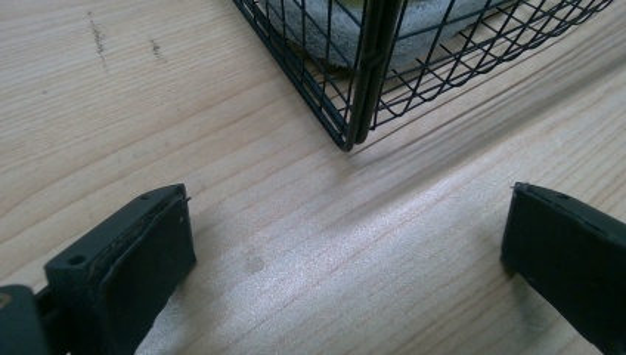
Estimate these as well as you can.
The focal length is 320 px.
Q: How much greater is the camera distance to the spot at [532, 157] than to the spot at [588, 281], in cm?
A: 4.8
Q: Compute the norm of the vector from the spot at [575, 145] to the spot at [588, 281]. In cm, please.
A: 7.2
Q: Any idea how far the spot at [532, 157] is from the spot at [179, 95], in cm?
A: 13.4
Q: Is it the case that the spot at [366, 265] is closer to the camera than the spot at [27, 62]? Yes or no?
A: Yes.
Q: Along the viewing direction, how far away is the spot at [179, 95], in cm?
A: 12.7
Q: Camera distance of the spot at [276, 124], in cm?
A: 12.0
Q: How far does the camera sit from the spot at [575, 145], in cm?
A: 11.5
